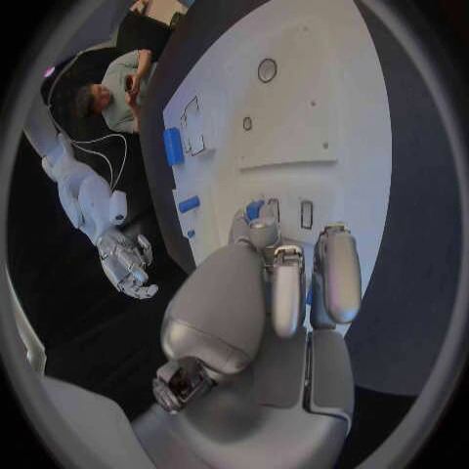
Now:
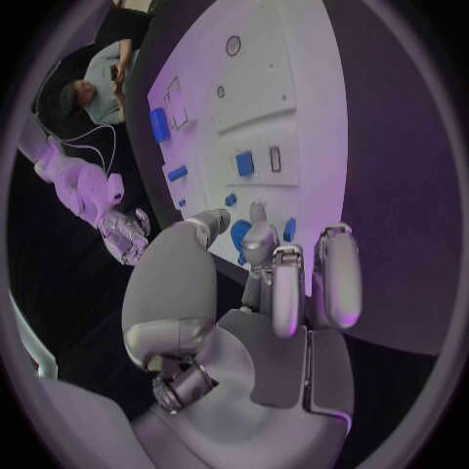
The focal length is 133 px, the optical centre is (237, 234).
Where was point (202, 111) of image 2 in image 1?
[223, 142]
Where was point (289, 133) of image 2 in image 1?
[326, 187]
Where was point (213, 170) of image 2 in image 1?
[230, 210]
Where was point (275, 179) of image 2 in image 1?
[303, 236]
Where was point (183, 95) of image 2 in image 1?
[202, 119]
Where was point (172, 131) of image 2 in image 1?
[186, 156]
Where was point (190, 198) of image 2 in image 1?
[200, 233]
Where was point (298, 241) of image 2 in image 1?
hidden
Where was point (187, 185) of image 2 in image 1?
[198, 218]
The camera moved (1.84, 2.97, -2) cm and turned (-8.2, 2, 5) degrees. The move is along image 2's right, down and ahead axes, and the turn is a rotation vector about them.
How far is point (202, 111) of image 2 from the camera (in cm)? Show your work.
Match in image 1: (223, 142)
Lens distortion: too large to triangulate
Depth by eye ≈ 16.5 cm
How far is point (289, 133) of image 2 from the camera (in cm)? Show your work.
Match in image 1: (326, 187)
Lens distortion: too large to triangulate
Depth by eye ≈ 11.8 cm
